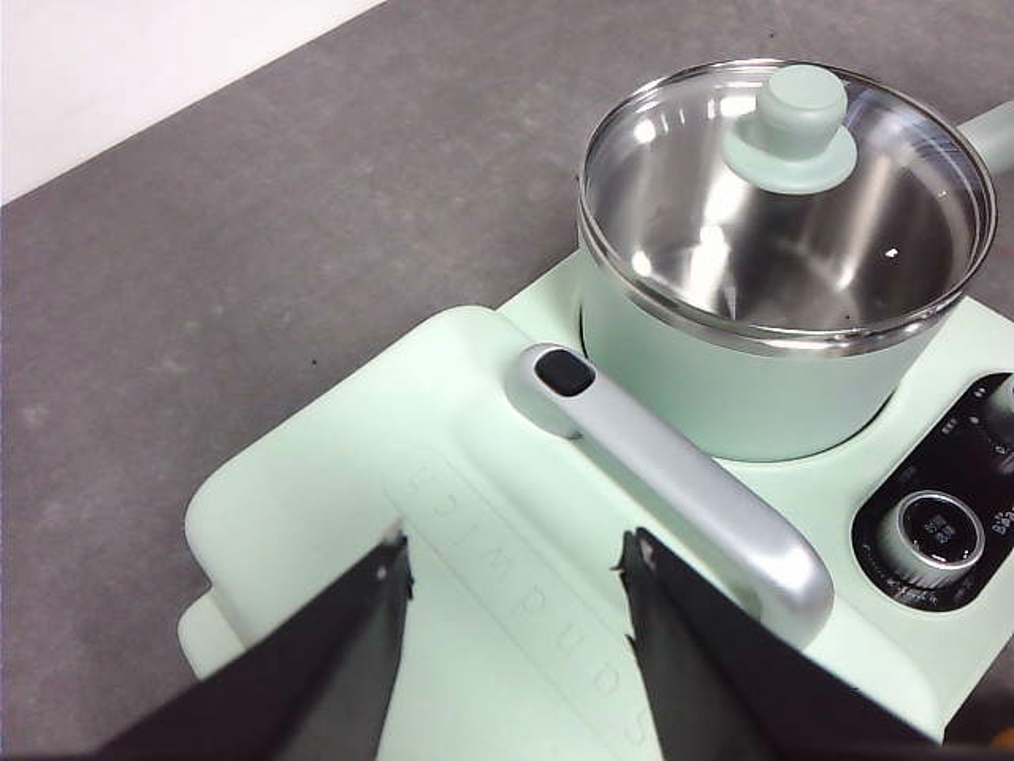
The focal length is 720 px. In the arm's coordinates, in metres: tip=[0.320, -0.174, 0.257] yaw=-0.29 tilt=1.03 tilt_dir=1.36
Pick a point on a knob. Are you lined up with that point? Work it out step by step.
Knob: at (930, 539)
Spot straight below the gripper: (578, 742)
Offset right in the image: about 0.138 m
Offset up in the image: about 0.072 m
Image right, in the arm's axes = (cos(yaw), sin(yaw)) = (cos(-0.29), sin(-0.29)) = (0.958, -0.286)
Image up, in the arm's axes = (-sin(yaw), cos(yaw)) = (0.286, 0.958)
Move = offset right * image right + offset up * image up = 0.138 * (0.958, -0.286) + 0.072 * (0.286, 0.958) = (0.153, 0.030) m
Target = tip + move = (0.320, -0.174) + (0.153, 0.030) = (0.473, -0.144) m
Length of the move = sqrt(0.153^2 + 0.030^2) = 0.156 m
Lined up (within 0.02 m)? 0.156 >= 0.02, so no
